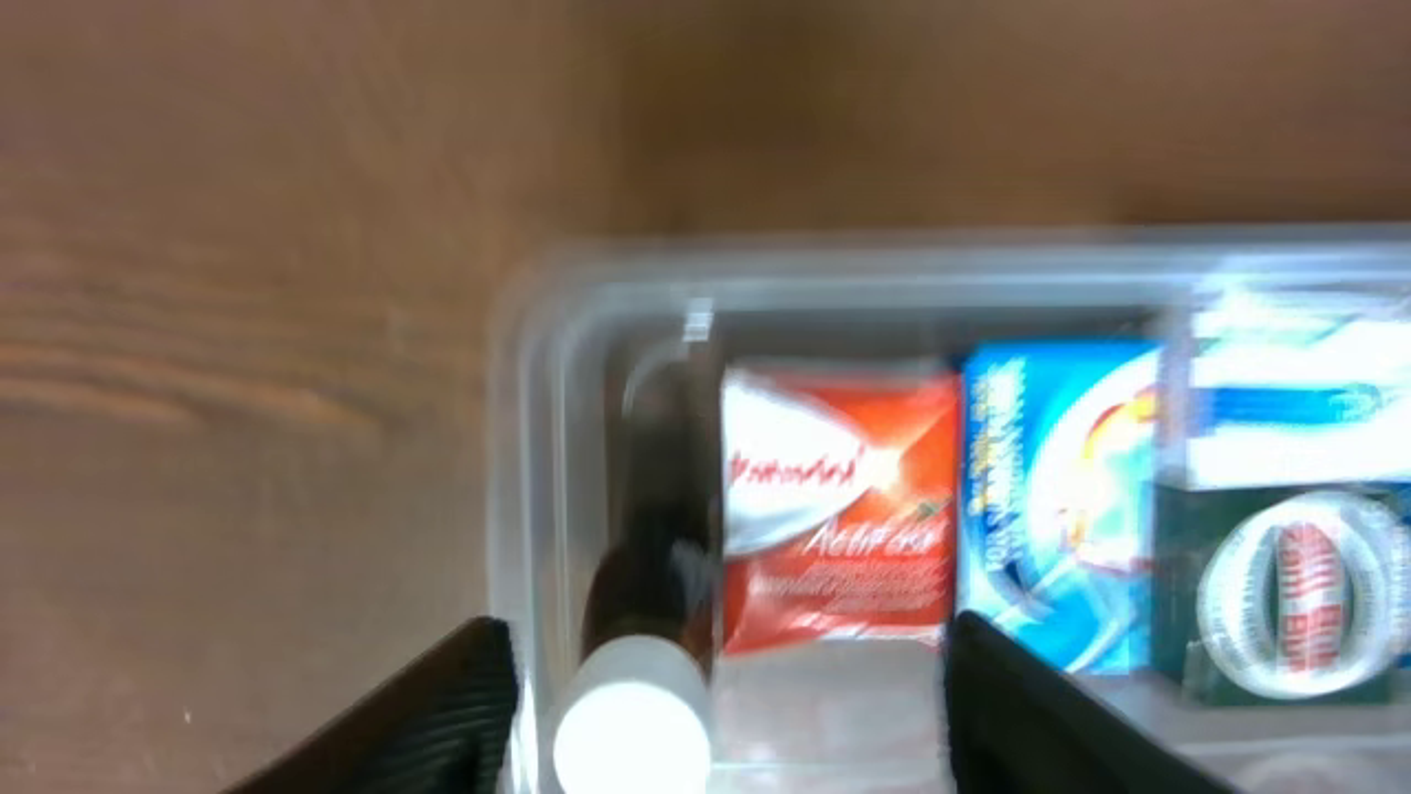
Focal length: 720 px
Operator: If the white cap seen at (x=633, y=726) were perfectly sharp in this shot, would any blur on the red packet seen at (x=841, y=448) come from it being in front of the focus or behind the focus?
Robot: behind the focus
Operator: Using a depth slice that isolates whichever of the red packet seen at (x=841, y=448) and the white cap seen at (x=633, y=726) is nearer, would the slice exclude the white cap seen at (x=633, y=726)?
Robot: no
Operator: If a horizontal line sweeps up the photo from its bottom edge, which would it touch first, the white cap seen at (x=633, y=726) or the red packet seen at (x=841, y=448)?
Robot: the white cap
